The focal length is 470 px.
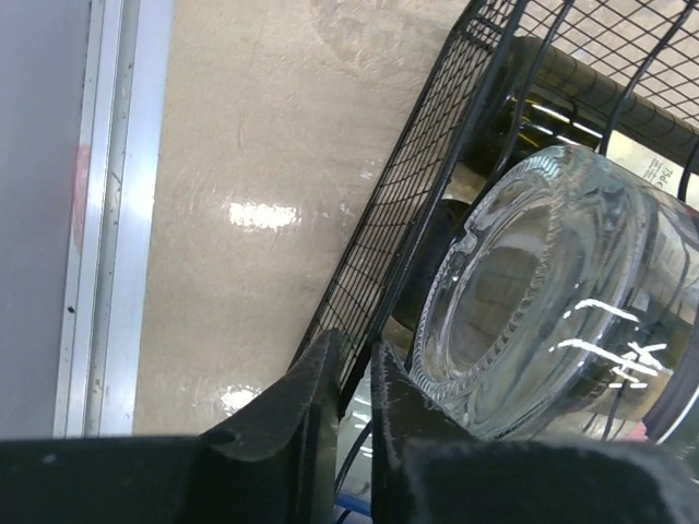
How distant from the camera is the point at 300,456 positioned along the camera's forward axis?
0.238 ft

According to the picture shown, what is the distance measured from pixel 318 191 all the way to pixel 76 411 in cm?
20.0

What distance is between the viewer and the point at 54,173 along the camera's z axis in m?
0.280

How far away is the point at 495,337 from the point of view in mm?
135

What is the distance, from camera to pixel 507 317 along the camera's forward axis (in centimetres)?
13.3

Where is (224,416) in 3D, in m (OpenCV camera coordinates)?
(-0.075, 0.093, 0.287)

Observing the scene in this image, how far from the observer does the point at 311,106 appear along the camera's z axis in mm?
281

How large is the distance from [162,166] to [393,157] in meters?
0.135

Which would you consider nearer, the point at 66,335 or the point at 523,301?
the point at 523,301

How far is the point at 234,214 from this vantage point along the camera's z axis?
28.1 centimetres

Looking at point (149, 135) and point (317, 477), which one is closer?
point (317, 477)

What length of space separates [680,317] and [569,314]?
2.5cm

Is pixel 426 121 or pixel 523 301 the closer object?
pixel 523 301

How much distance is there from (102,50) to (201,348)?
18.7cm

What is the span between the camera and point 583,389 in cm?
10.6

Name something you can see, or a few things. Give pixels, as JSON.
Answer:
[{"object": "wine rack", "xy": [402, 218]}]

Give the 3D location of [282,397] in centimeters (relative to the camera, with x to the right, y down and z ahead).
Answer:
(-1.3, 2.7, 9.5)

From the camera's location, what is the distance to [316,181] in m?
0.284
